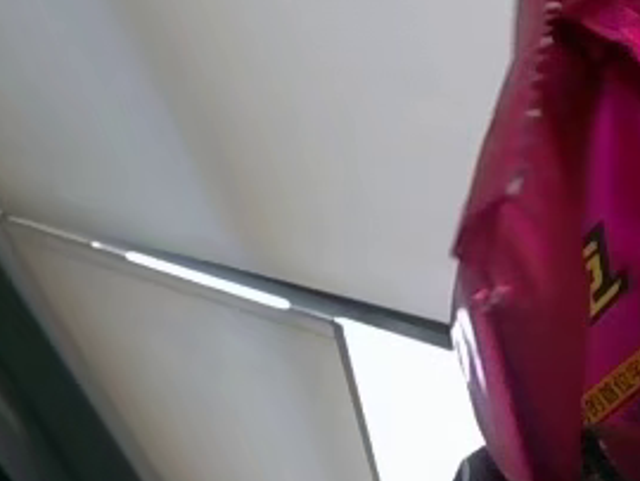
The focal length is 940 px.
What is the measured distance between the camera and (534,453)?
7.2cm

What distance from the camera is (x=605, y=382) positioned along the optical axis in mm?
108

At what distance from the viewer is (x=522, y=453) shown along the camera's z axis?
0.072m

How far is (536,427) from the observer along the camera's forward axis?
0.073 metres
